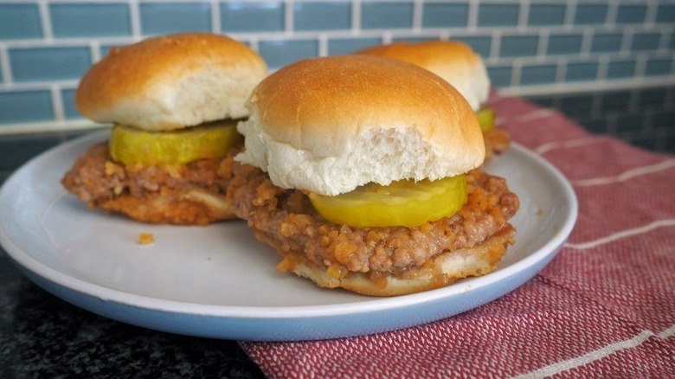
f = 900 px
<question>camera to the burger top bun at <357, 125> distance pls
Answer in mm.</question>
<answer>252 mm</answer>
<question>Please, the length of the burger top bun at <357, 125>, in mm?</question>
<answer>69 mm</answer>
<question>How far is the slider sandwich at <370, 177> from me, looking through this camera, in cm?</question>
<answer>26.0 cm</answer>
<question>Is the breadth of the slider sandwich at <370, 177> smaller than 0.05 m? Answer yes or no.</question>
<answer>no</answer>
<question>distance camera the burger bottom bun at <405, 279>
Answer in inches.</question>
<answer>10.0 in</answer>
